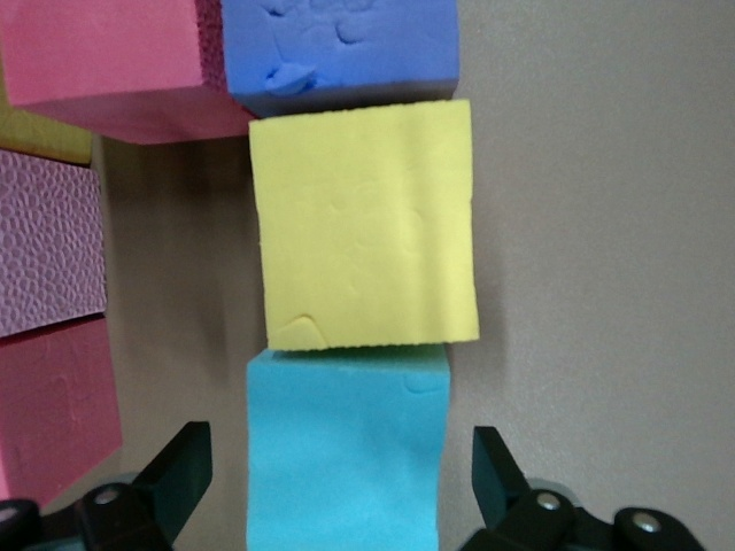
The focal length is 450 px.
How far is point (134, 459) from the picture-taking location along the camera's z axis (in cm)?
19.6

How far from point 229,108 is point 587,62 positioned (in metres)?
0.128

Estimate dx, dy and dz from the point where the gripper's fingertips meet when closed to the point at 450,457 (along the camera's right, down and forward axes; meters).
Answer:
(0.043, 0.010, 0.017)

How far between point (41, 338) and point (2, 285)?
25 millimetres

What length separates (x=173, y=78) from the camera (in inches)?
4.62

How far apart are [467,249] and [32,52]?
0.423 ft

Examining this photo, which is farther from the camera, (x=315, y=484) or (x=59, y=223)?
(x=59, y=223)

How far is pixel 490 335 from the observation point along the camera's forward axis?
175mm

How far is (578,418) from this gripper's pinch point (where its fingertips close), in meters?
0.093

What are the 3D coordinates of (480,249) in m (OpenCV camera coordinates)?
(0.042, -0.012, 0.172)

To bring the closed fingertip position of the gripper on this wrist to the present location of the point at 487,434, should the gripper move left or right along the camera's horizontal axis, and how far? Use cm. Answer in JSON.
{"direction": "right", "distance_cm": 4.8}

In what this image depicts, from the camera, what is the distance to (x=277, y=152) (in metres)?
0.117

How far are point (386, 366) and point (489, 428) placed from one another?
0.164ft

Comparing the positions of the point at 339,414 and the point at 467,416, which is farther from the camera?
the point at 467,416

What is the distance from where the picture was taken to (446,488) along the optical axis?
0.601 ft

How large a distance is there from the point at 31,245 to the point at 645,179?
0.720 ft

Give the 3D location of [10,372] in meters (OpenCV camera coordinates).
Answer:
(-0.116, 0.030, 0.142)

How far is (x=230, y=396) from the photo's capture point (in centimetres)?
18.9

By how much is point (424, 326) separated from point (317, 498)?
0.058 m

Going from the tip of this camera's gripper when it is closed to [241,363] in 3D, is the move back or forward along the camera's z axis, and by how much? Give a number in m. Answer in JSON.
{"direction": "forward", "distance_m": 0.023}

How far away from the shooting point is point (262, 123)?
0.381 ft

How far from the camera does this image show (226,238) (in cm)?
18.1

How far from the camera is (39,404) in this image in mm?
153

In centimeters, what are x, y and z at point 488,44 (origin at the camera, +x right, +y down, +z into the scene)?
(4.4, -8.8, 16.4)

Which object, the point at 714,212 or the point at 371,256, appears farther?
the point at 714,212
